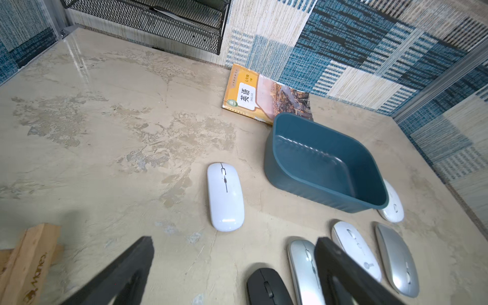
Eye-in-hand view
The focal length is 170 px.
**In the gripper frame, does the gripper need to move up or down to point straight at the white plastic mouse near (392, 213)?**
Down

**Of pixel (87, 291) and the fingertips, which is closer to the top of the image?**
The fingertips

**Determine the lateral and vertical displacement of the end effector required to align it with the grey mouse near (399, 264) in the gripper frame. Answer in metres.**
Right 0.296 metres / down 0.228 metres

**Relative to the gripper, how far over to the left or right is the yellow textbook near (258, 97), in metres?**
Right 0.061 metres

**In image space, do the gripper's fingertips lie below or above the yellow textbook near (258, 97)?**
Below

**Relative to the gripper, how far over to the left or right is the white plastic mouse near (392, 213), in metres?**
Right 0.342 metres

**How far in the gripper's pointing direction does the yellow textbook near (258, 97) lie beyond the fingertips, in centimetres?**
Approximately 41.4 centimetres

